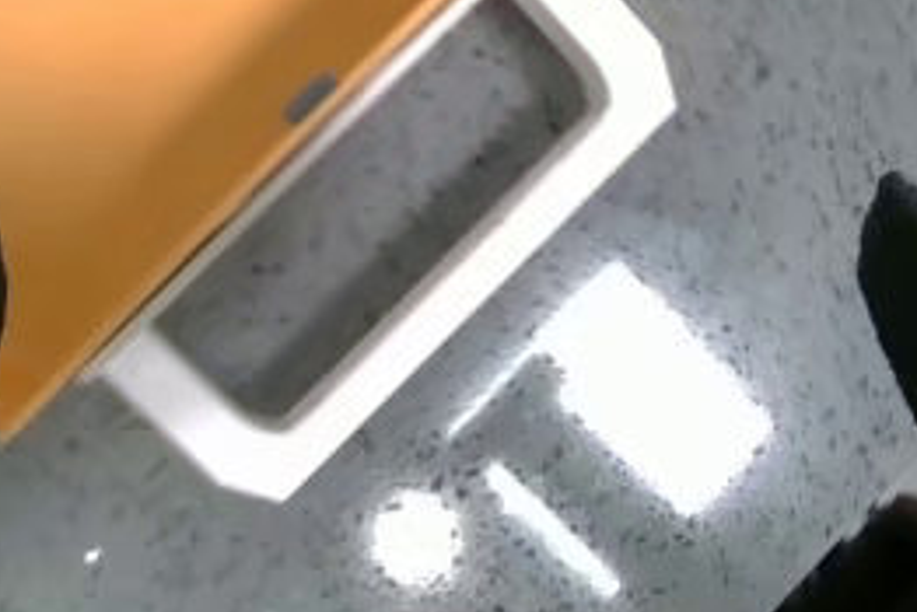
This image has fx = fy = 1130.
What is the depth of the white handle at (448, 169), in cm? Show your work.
Real size ≈ 14.9 cm
Opposite edges: (176, 442), (619, 0)
Size in pixels = sqrt((619 - 176)^2 + (442 - 0)^2) = 626 px
Depth = focal length * real size / size in pixels = 1130 * 14.9 / 626 = 26.9 cm
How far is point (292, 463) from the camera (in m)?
0.264
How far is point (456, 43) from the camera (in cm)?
29.6
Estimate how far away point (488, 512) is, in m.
0.303
